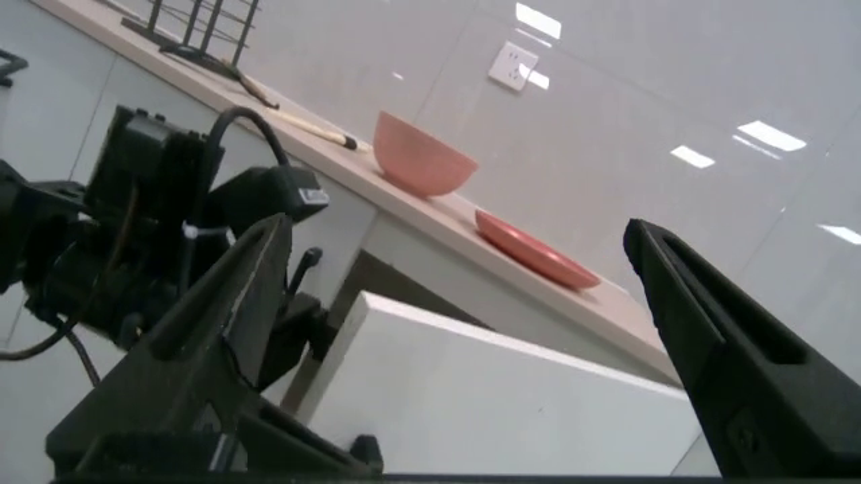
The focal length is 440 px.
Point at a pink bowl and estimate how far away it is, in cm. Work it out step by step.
Location: (425, 167)
Edge pixels: (374, 139), (459, 186)
Span in pixels = sqrt((459 - 374)**2 + (186 - 139)**2) = 97 px
Real span ~ 12.2 cm
Depth = focal length * real span / span in pixels = 440 * 12.2 / 97 = 55.3 cm
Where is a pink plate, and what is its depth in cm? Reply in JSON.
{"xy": [513, 241], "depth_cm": 46.6}
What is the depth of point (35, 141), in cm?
57.6
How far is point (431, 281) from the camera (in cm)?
46.8
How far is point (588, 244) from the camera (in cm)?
98.1
